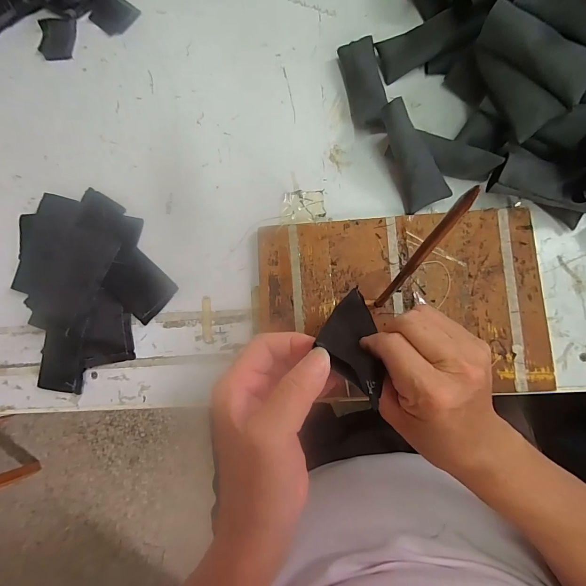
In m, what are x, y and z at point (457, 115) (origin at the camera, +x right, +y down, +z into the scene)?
(0.178, -0.192, 0.359)

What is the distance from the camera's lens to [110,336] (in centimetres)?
35.5

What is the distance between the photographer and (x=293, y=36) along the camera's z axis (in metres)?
0.396

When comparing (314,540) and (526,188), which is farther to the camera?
(526,188)

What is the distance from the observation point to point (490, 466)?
0.656ft

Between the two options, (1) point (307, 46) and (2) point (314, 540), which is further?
(1) point (307, 46)

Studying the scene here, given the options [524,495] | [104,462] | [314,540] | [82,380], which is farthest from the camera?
[104,462]

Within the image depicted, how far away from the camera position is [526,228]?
327mm

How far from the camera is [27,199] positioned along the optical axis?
40.0 cm

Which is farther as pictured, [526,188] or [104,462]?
[104,462]

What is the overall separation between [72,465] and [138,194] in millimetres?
1155

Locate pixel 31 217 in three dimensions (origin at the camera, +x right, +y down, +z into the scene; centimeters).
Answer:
(-31.2, -8.9, 39.5)

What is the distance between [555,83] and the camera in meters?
0.284

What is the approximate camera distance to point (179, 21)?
1.364ft

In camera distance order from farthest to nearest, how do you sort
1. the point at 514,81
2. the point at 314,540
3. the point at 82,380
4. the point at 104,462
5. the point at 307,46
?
1. the point at 104,462
2. the point at 307,46
3. the point at 82,380
4. the point at 514,81
5. the point at 314,540

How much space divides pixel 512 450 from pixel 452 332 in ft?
0.287

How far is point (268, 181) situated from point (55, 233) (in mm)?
249

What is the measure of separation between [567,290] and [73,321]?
50.3 centimetres

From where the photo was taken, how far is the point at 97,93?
0.415 metres

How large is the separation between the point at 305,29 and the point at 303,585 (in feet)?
1.807

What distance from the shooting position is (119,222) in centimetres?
37.8

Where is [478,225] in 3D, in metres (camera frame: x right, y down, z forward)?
(0.185, -0.067, 0.330)

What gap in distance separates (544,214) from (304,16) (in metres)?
0.354
